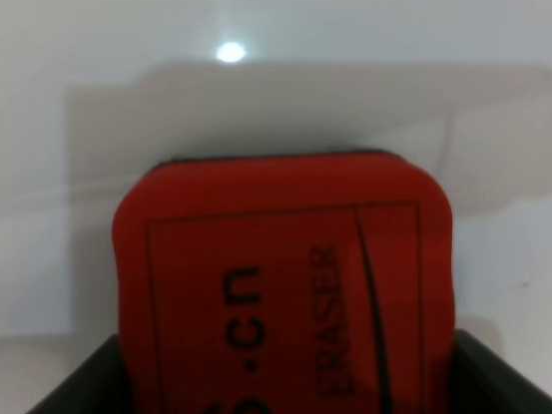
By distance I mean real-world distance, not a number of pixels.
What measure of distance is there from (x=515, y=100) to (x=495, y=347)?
0.049 metres

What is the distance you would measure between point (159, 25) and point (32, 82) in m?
0.024

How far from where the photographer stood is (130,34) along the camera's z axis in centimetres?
10.3

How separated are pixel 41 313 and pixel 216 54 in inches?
2.30

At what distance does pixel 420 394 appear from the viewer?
0.099 metres

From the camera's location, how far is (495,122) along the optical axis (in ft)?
0.368

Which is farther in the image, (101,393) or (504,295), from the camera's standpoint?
(504,295)

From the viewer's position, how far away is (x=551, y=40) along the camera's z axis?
11.1 cm

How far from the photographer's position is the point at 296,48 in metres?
0.106

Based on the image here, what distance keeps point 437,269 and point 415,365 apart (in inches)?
0.62

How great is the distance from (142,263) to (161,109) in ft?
0.098

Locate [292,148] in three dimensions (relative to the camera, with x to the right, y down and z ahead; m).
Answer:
(0.003, -0.011, 0.111)

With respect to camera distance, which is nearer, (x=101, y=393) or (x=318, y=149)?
(x=101, y=393)

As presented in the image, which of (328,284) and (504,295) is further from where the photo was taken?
(504,295)

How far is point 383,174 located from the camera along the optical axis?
9.4cm

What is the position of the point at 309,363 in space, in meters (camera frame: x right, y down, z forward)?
(0.005, 0.024, 0.096)

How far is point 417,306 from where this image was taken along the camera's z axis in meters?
0.096

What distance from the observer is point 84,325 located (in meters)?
0.117

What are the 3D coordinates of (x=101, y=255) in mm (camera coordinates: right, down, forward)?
(-33, 9, 114)

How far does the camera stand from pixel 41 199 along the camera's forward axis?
10.9 cm

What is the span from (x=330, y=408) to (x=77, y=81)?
6.9 cm
